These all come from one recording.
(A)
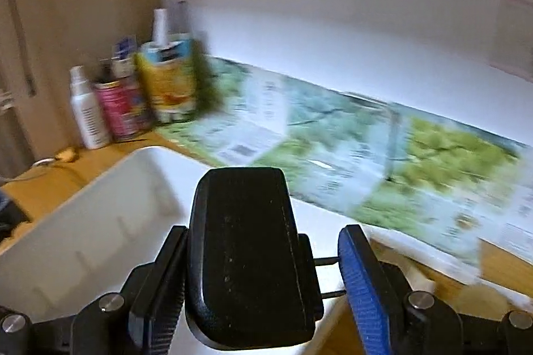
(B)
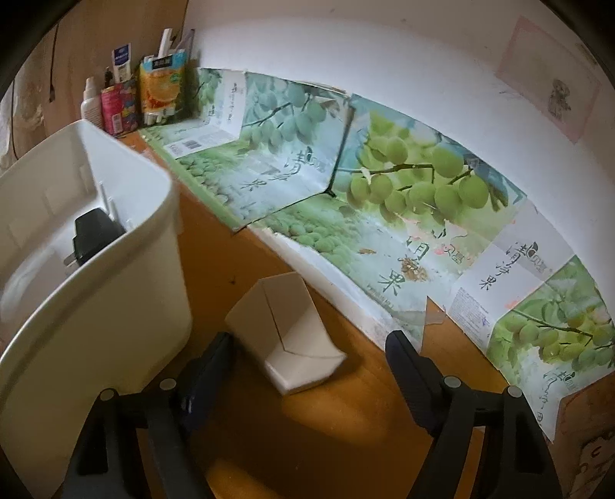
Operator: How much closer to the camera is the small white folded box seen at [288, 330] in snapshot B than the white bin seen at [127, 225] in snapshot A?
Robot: 23.1 cm.
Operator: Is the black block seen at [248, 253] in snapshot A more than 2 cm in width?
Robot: Yes.
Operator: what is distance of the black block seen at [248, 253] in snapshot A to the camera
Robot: 9.7 cm.
